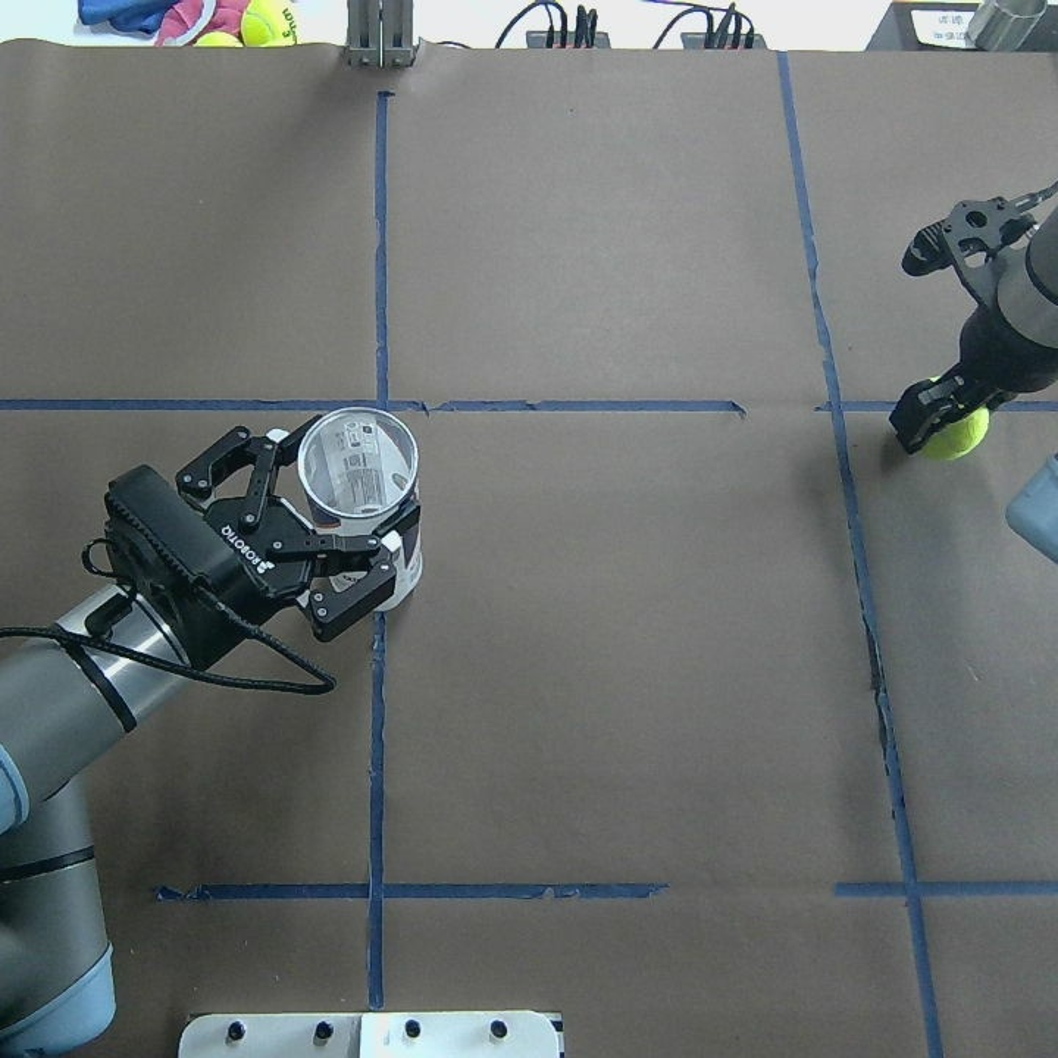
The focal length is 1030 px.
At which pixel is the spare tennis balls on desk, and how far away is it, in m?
(265, 22), 1.110 m
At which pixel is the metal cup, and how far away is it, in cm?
(998, 25), 107.7 cm
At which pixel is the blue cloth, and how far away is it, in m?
(130, 18), 1.179 m
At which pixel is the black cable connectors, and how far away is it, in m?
(729, 30), 1.122 m
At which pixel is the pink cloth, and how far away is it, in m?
(228, 15), 1.154 m
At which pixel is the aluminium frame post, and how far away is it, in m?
(378, 31), 0.991 m
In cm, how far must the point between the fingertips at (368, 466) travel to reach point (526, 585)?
22.6
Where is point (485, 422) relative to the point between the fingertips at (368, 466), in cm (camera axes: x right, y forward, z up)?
9.4, 22.2, 5.2
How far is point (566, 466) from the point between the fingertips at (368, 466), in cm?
26.7
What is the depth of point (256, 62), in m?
1.030
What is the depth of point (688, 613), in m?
0.833
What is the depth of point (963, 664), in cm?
81.9
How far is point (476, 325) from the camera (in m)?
0.930
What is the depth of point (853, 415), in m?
0.895
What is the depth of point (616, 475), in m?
0.877
